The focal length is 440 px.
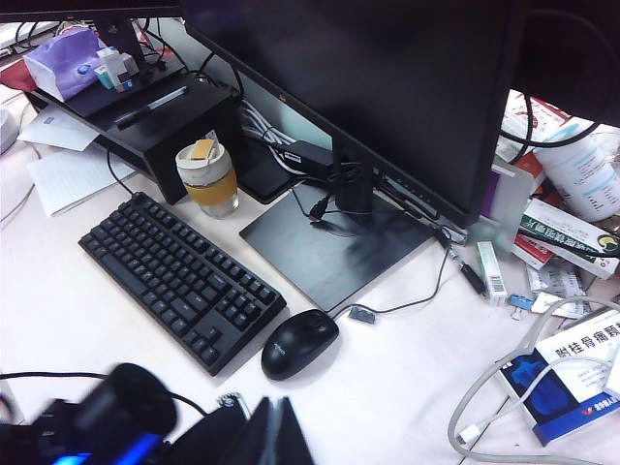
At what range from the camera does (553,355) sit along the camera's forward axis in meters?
0.515

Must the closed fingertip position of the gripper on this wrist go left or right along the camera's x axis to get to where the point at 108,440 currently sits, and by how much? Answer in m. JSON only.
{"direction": "left", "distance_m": 0.118}

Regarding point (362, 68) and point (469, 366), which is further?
point (469, 366)

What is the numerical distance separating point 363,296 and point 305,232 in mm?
152

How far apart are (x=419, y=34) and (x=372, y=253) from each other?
0.402 meters

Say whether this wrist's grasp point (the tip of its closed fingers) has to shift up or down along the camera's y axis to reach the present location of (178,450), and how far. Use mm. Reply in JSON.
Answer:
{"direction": "down", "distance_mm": 143}

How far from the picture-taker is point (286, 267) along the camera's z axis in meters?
0.669

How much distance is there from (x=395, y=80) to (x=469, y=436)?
382 mm

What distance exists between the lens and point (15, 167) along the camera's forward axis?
945 mm

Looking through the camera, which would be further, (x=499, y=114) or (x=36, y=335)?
(x=36, y=335)

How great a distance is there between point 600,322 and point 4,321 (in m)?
0.832

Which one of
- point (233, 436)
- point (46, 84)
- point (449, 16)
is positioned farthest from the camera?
point (46, 84)

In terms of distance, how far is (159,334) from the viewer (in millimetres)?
625

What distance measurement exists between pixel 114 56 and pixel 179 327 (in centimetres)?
53.2

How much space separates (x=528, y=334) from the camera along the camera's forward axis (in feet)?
1.839

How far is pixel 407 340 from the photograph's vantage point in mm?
575

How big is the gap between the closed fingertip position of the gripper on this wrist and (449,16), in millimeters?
264

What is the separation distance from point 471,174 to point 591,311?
0.355 meters

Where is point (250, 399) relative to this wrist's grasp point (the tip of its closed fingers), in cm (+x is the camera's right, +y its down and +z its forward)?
(-7.2, 17.2, 45.1)

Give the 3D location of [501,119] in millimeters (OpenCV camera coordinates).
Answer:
(125, -75, 297)

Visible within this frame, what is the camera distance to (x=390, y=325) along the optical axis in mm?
592

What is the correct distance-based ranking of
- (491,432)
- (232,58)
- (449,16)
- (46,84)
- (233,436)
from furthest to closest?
(46,84) → (232,58) → (491,432) → (233,436) → (449,16)

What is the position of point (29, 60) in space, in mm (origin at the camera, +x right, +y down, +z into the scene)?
(-528, -315, 814)

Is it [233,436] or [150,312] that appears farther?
[150,312]

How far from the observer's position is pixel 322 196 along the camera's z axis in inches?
30.04

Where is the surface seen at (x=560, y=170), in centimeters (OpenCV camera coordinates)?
(33.1, -8.2, 59.8)

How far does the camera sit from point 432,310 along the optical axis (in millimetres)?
600
